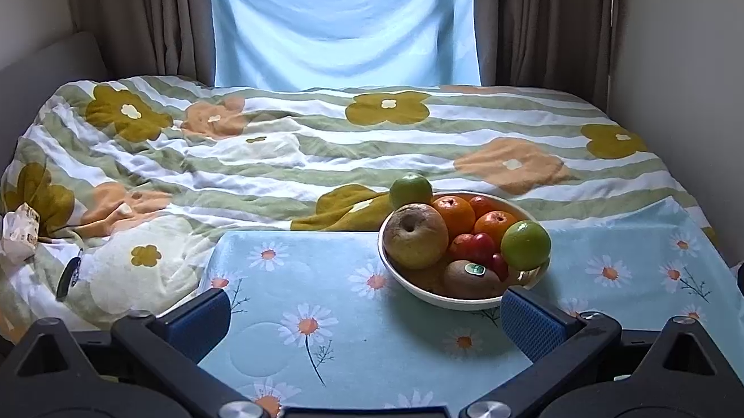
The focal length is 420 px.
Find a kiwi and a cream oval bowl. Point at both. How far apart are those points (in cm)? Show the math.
Kiwi: pixel (463, 279), depth ≈ 41.6 cm
Cream oval bowl: pixel (414, 289), depth ≈ 41.6 cm
Offset in the image plane ≈ 5.2 cm
Depth offset = 41.6 - 41.6 = 0.0 cm
Straight-line distance = sqrt(offset in the image plane^2 + depth offset^2) = sqrt(5.2^2 + 0.0^2) = 5.2 cm
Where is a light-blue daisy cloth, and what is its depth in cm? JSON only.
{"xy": [325, 330], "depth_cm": 42.2}
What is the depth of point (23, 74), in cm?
104.3
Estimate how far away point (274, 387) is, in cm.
36.3
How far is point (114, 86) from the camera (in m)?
1.263
